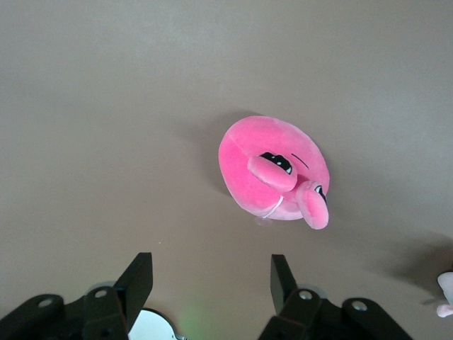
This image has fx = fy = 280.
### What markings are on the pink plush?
It has black and white cartoon eyes and a thin dark line like an eyebrow.

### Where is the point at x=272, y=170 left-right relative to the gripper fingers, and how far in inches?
2.4 right

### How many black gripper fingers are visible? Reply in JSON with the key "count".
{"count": 2}

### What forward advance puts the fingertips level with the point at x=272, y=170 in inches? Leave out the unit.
6.3

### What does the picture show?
A pink plush toy with a cartoon face lies on a plain greyish surface, with black gripper fingers at the bottom and part of a pale object at the right edge.

